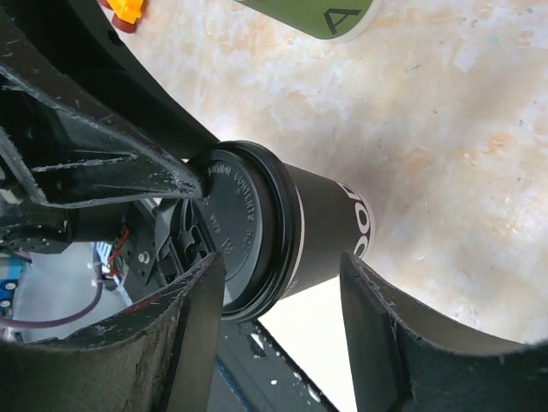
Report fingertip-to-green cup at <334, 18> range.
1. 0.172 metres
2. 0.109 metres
1
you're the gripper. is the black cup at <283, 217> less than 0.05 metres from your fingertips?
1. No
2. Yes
2
